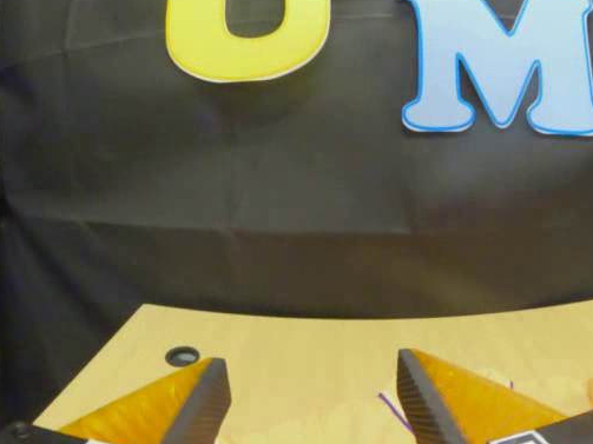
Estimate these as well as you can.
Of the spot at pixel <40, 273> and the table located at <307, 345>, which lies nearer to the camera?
table located at <307, 345>
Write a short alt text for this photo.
A gripper with two fingers points toward a light wooden table in front of a black backdrop with colorful cut-out letters.
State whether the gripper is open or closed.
The gripper is open, with a wide gap between its two fingers.
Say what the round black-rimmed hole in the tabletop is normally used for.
Passing cables through the table
